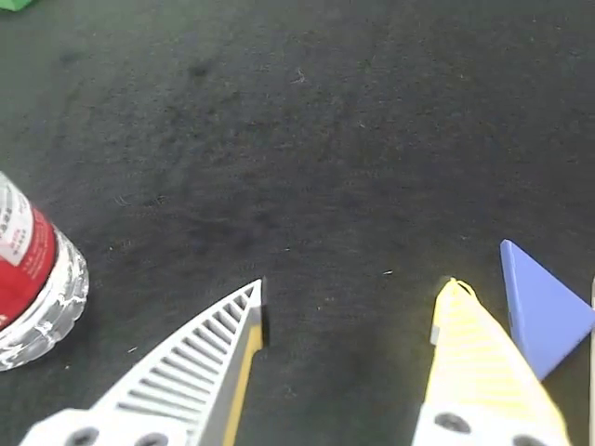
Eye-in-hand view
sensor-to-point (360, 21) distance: 29.7 cm
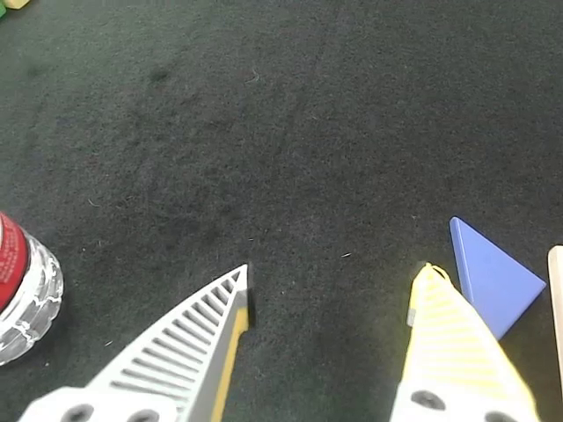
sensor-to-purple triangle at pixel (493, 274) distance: 17.4 cm
